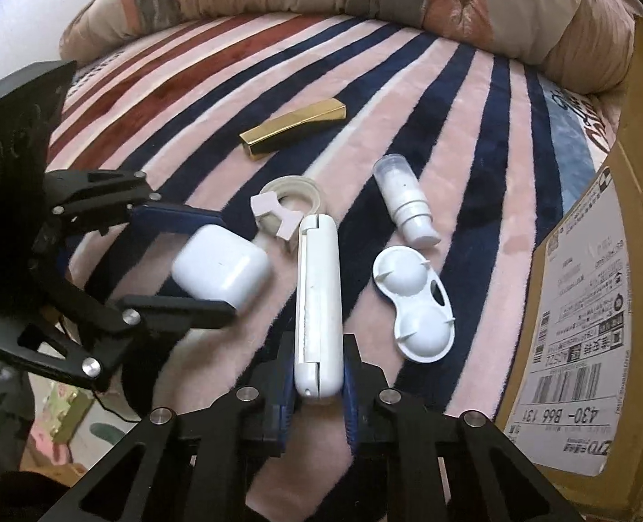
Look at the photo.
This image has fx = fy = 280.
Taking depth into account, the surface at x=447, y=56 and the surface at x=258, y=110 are 313 mm apart.
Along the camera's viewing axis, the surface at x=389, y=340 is 134 mm out.
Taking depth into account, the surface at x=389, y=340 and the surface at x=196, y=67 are 409 mm apart.
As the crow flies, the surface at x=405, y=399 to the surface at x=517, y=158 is 238 mm.
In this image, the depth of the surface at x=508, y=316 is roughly 136 mm.
